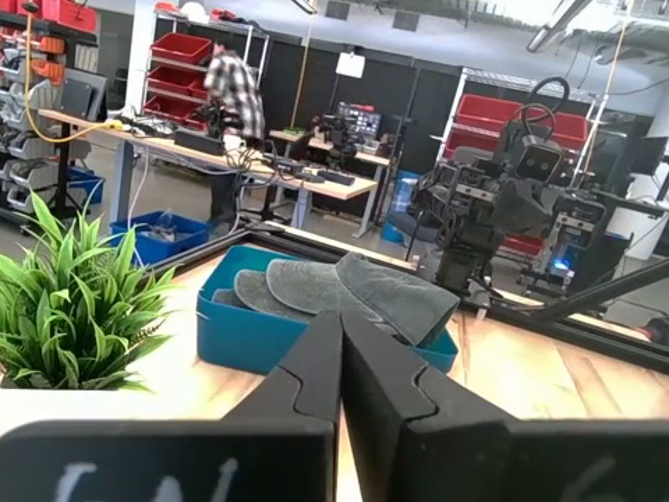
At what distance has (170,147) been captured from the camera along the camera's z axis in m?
2.317

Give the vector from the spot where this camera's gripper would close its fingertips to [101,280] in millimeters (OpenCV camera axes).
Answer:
(-136, -3, 140)

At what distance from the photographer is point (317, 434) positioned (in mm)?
36

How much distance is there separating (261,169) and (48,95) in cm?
140.8

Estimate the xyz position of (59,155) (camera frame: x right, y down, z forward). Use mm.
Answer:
(-1733, -602, 2703)

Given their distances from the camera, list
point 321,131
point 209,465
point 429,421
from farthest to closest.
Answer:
point 321,131 > point 429,421 > point 209,465

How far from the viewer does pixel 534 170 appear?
0.584 metres

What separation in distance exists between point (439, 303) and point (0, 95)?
308.2 centimetres

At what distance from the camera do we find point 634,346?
788 mm

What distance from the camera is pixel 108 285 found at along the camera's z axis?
0.250 m

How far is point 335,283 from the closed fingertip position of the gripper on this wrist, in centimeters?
36.8

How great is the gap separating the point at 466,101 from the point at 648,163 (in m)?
1.391

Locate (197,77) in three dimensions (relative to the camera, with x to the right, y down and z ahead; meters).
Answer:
(-1.111, -1.400, 3.566)

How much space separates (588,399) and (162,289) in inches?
21.98

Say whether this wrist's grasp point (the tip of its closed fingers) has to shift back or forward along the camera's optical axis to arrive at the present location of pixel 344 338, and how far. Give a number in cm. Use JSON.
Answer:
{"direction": "back", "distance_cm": 2.1}

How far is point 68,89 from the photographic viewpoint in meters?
2.541

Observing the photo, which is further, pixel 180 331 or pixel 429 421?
pixel 180 331

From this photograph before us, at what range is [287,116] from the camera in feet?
12.842

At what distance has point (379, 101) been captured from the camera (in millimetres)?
3874

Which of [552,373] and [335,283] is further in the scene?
[552,373]

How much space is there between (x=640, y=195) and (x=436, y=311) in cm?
381.1

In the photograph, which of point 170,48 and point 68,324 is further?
point 170,48

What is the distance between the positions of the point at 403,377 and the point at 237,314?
379 millimetres

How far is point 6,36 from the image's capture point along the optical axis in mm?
2483

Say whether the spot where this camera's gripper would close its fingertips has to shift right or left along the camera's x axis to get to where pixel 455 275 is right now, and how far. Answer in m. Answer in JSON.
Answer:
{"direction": "right", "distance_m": 0.193}

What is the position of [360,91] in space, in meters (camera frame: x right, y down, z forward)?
(0.212, -1.361, 3.887)

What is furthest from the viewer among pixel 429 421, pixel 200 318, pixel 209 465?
pixel 200 318
